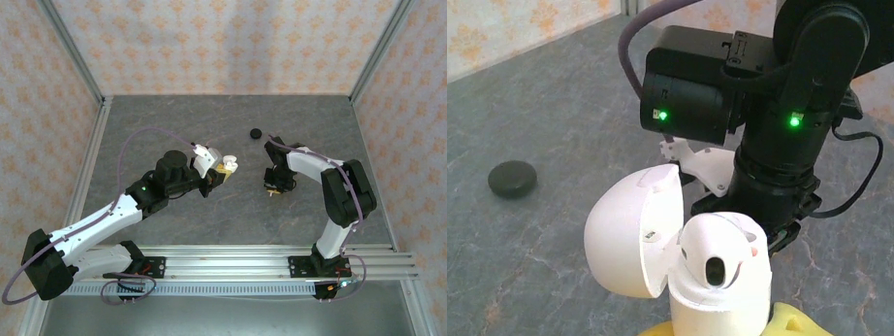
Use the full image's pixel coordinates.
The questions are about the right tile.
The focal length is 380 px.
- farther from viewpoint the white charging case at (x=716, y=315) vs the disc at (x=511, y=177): the disc
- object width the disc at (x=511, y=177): 4.9 cm
